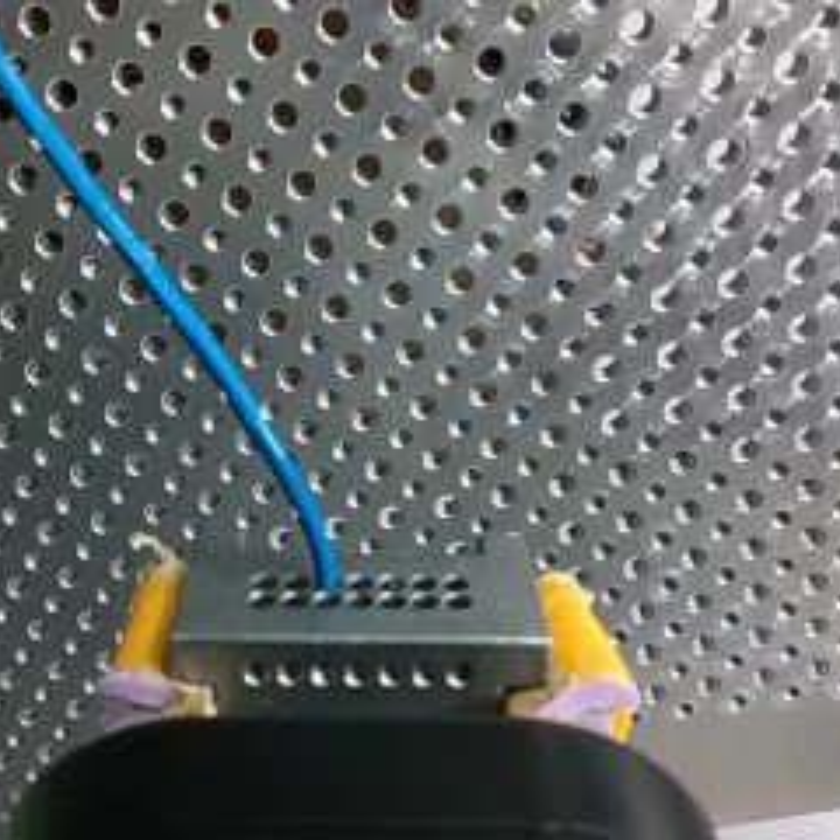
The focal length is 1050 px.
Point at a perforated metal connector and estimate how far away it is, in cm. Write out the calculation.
Pixel: (411, 642)
Edge pixels: (171, 641), (542, 622)
Apparent size = sqrt((542 - 171)^2 + (641 - 622)^2) = 371 px
Physical size: about 4.0 cm
Depth = focal length * physical size / apparent size = 1050 * 4.0 / 371 = 11.3 cm
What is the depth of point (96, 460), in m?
0.361
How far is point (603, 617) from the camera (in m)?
0.388
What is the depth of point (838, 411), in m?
0.345
